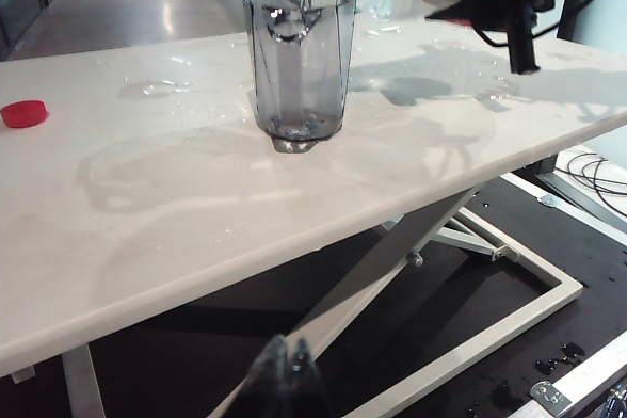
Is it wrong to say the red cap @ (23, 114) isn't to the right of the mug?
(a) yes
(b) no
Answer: b
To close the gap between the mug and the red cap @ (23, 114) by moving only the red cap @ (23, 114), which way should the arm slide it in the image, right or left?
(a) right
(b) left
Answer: a
